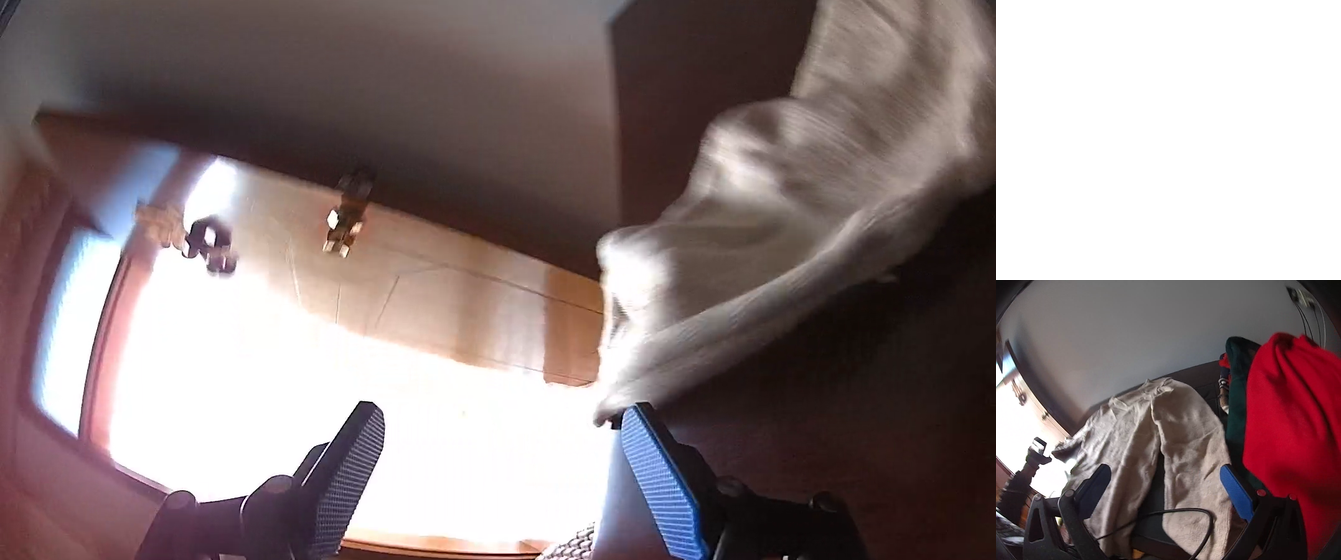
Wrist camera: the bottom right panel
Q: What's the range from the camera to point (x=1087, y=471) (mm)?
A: 377
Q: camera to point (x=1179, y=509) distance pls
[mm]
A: 161
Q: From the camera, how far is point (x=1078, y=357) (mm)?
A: 614
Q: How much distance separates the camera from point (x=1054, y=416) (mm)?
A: 992
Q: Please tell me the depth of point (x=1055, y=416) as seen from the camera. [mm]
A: 1004
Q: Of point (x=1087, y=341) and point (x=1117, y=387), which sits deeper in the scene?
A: point (x=1117, y=387)
